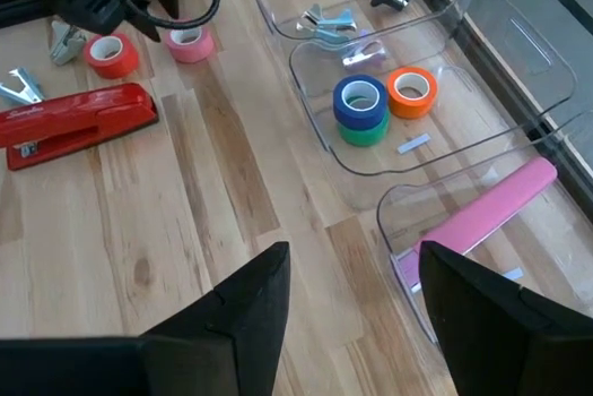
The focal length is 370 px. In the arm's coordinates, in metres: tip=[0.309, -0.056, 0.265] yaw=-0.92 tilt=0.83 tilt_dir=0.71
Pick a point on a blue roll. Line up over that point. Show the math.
Blue roll: pixel (359, 86)
Spot straight below the gripper: (351, 342)
Offset right in the picture ≈ 0.017 m
Offset up in the picture ≈ 0.268 m
Picture right, in the arm's axes = (cos(yaw), sin(yaw)) = (cos(-0.92), sin(-0.92)) = (0.606, -0.796)
Picture up, in the arm's axes = (-sin(yaw), cos(yaw)) = (0.796, 0.606)
Move = offset right × picture right + offset up × picture up = 0.017 × (0.606, -0.796) + 0.268 × (0.796, 0.606) = (0.224, 0.149) m
New position = tip + move = (0.309, -0.056) + (0.224, 0.149) = (0.533, 0.093) m
Distance to move = √(0.224² + 0.149²) = 0.269 m
Lined up to begin with (within 0.02 m)? 0.269 ≥ 0.02, so no
